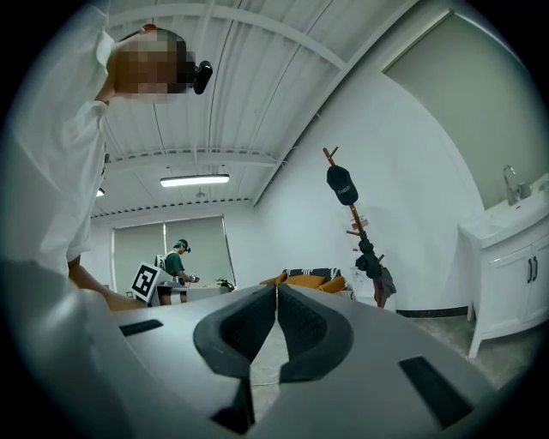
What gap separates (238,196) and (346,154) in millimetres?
3258

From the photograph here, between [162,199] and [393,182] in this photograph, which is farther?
[162,199]

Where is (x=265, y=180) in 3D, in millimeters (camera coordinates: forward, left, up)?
(3140, 251, 975)

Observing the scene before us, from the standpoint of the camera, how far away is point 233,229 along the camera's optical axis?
3.81m

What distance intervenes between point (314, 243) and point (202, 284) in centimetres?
315.9

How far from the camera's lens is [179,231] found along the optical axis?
10.746 feet

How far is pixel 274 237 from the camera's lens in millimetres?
3363

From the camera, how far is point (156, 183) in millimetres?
2199

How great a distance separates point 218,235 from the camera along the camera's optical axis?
12.053ft

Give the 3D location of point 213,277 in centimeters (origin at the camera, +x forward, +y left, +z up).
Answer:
(324.4, 174.6, -162.2)

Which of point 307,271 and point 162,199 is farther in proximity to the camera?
point 162,199

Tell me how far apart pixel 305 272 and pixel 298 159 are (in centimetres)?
207.8

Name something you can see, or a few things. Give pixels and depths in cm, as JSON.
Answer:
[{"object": "umbrella", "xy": [374, 266], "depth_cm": 61.7}]

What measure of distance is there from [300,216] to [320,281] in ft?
3.77

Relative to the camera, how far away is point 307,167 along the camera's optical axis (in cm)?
203.2

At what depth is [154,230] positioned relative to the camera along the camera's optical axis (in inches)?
117.83

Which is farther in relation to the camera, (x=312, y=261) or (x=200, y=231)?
(x=200, y=231)

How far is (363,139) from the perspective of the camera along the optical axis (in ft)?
3.72
